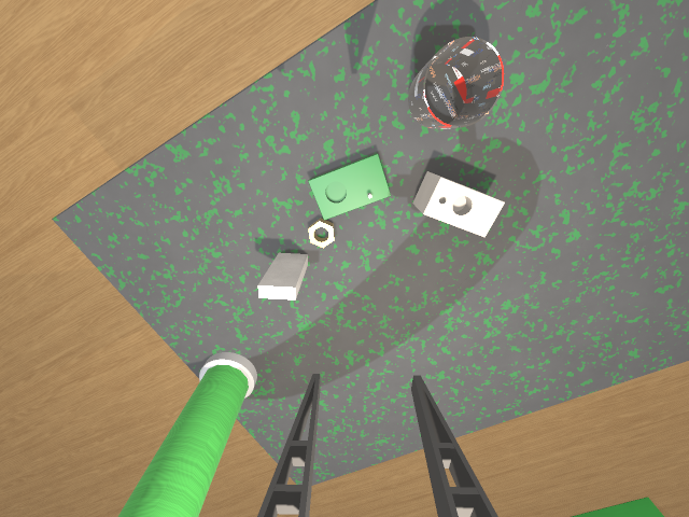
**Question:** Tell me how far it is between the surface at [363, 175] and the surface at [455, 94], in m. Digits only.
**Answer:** 0.137

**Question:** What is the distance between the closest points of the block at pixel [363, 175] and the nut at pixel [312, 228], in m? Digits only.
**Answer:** 0.005

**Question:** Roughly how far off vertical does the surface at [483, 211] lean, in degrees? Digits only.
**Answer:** 90

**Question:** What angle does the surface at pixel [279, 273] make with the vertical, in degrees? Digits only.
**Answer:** 0

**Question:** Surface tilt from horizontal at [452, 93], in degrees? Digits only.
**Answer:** 0

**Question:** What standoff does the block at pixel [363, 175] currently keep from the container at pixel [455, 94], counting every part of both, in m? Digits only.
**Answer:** 0.056

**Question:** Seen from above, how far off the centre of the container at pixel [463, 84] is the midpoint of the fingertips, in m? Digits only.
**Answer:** 0.163

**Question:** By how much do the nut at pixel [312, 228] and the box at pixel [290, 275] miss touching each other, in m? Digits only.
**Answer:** 0.024

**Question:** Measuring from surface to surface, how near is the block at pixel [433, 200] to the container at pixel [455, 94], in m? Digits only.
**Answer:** 0.047

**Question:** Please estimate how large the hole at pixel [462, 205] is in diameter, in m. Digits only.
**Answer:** 0.021

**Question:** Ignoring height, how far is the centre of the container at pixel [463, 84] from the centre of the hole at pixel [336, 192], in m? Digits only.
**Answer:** 0.157

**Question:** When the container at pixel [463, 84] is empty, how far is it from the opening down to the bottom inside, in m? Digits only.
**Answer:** 0.082

